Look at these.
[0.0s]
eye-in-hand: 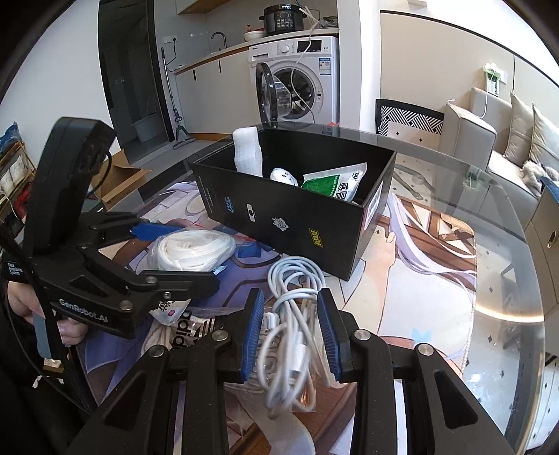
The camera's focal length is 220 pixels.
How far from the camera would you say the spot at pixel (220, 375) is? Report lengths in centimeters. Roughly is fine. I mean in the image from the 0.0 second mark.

6

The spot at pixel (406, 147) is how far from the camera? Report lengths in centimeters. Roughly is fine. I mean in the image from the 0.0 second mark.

42

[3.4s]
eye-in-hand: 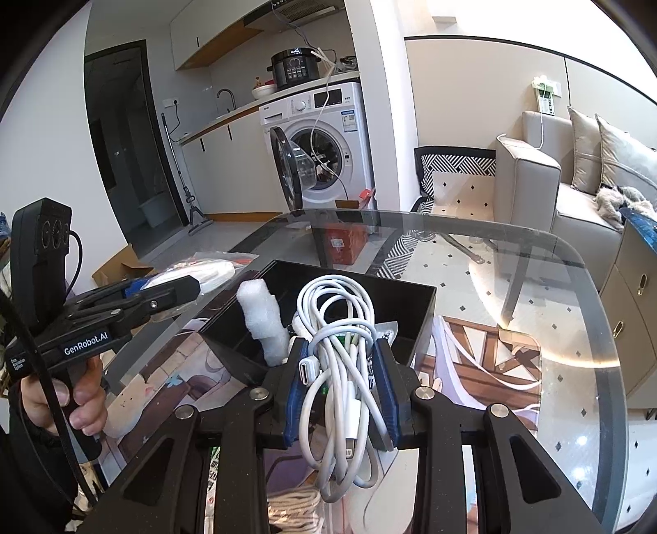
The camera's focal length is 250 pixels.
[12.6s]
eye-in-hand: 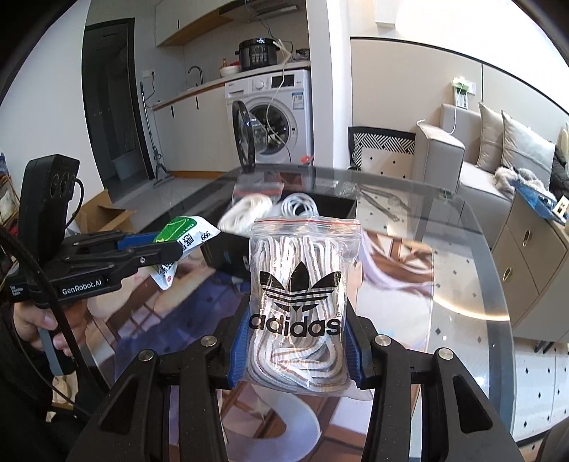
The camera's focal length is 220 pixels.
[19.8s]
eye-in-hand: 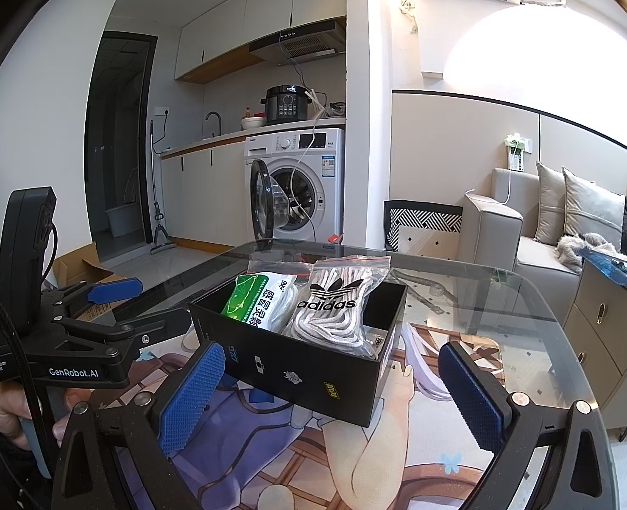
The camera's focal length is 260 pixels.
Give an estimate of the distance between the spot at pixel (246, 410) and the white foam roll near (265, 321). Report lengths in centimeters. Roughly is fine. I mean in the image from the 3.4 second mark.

15

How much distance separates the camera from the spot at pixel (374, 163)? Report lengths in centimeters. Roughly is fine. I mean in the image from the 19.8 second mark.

129

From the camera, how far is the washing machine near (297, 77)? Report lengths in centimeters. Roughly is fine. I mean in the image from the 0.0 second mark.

100

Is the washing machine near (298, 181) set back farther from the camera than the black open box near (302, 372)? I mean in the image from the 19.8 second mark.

Yes

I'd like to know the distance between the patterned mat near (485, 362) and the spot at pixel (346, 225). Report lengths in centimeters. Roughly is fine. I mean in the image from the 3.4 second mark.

42

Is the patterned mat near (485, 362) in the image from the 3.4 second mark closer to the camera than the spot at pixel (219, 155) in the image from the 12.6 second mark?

Yes

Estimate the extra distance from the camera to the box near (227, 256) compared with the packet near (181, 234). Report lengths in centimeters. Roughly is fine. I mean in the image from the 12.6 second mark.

7

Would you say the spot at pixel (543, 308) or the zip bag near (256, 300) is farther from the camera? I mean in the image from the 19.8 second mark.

spot at pixel (543, 308)

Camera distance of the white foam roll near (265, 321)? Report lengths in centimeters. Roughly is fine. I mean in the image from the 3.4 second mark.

21

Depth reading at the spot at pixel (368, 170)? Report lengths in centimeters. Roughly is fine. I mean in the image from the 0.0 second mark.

21

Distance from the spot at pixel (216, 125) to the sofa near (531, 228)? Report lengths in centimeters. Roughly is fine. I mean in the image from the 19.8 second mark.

272

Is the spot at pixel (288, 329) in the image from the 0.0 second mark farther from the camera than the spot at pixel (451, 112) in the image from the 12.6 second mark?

No

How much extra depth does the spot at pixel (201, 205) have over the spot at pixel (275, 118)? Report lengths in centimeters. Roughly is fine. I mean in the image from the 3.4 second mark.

95

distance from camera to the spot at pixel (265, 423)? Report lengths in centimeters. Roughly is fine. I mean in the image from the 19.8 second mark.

17

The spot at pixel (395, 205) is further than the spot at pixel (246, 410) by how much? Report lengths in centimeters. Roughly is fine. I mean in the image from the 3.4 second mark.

116

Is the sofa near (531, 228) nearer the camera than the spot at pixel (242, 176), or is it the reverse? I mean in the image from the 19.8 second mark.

sofa near (531, 228)

